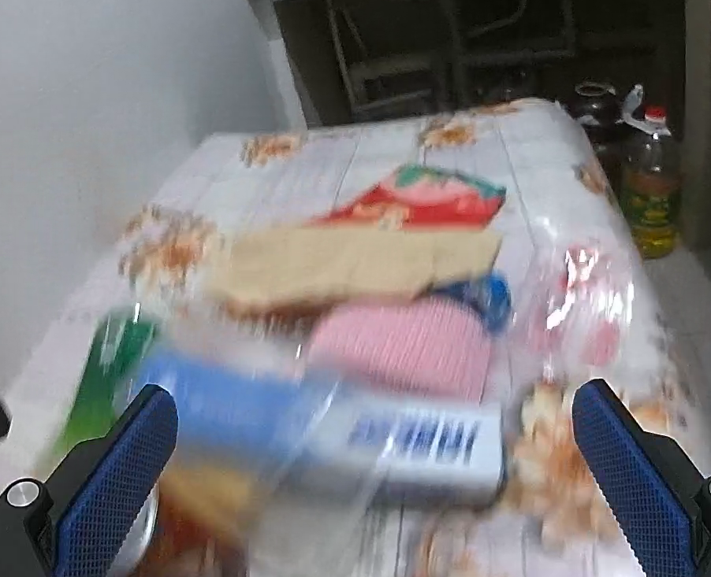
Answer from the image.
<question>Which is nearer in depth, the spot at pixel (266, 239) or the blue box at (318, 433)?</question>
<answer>the blue box at (318, 433)</answer>
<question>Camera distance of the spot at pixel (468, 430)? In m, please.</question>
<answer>0.244 metres</answer>
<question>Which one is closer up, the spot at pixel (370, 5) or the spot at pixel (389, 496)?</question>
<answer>the spot at pixel (389, 496)</answer>
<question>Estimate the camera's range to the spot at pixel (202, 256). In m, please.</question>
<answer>0.529 metres</answer>
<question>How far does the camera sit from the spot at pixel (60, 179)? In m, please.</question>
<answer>0.518 metres</answer>
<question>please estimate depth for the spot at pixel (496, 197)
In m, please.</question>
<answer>0.470 metres</answer>
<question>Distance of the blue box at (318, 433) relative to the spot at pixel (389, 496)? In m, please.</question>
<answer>0.057 metres</answer>
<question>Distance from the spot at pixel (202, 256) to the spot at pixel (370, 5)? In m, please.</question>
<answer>1.294 metres</answer>
